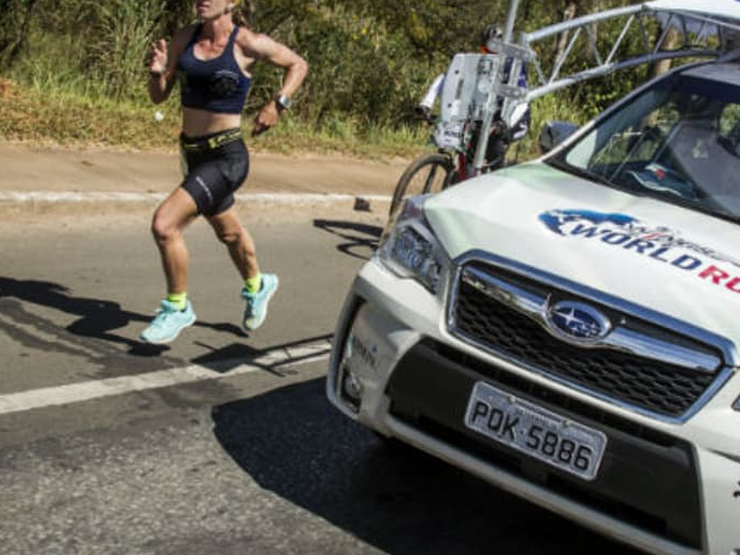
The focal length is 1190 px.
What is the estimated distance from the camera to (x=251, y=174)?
11716mm

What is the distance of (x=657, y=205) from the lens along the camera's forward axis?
4.57 metres

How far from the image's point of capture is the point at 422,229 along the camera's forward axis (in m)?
4.20

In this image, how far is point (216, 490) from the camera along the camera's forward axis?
4.45 m

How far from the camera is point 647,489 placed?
3.53 m

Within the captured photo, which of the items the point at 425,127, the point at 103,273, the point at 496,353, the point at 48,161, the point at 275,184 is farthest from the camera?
the point at 425,127

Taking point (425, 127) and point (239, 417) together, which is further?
point (425, 127)

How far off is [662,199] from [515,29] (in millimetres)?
19269

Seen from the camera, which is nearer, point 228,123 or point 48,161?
point 228,123

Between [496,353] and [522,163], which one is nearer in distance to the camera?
[496,353]

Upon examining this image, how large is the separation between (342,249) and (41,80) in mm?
4599

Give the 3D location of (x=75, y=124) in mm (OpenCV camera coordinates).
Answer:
(-2682, -1402, 11181)

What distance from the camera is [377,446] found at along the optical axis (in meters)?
5.12

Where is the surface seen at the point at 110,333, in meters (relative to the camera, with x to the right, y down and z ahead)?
(-1.33, 0.29, 6.26)

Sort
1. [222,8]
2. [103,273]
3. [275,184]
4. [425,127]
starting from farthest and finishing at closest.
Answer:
[425,127]
[275,184]
[103,273]
[222,8]

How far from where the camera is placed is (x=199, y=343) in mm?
6381

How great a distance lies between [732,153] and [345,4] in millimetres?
10844

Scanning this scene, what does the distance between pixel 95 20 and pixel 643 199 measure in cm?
1056

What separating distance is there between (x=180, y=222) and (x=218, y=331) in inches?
39.2

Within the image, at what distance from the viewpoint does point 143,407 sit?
5233 mm

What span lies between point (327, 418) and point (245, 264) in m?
1.27

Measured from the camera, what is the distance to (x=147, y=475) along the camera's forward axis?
177 inches

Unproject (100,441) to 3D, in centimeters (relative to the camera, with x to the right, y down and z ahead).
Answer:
(-104, 64, 474)
